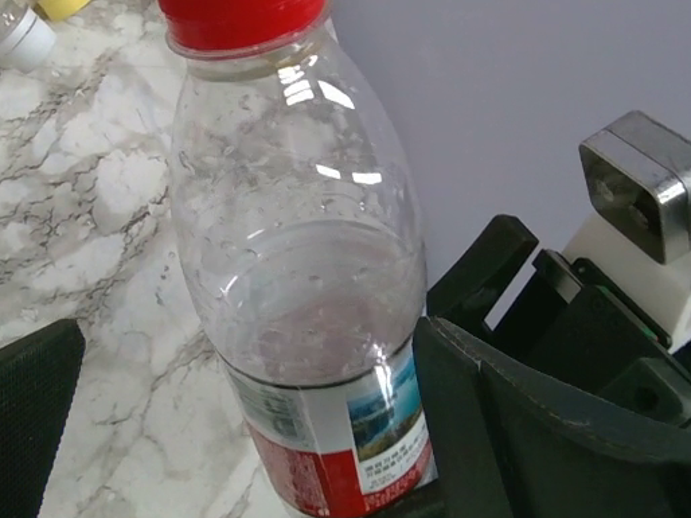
lateral move to align with the bottle seen at x=295, y=206:
Right by 12 mm
fingertips to the bottle seen at x=295, y=206 along approach axis:
9 mm
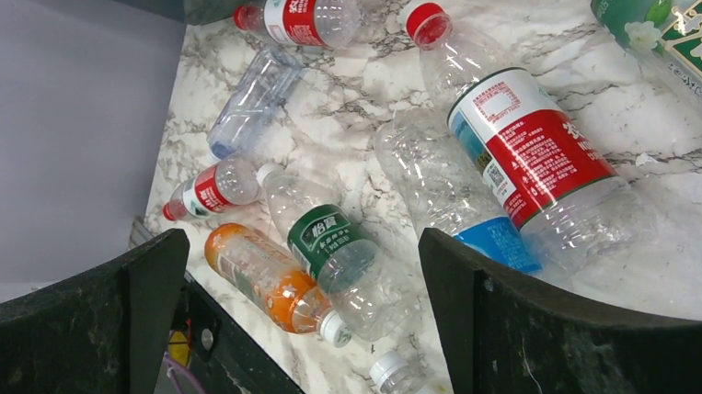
lateral move to align with the orange bottle seen at x=249, y=261:
Left by 67 mm
fingertips to the orange bottle seen at x=249, y=261 along approach axis:
133 mm
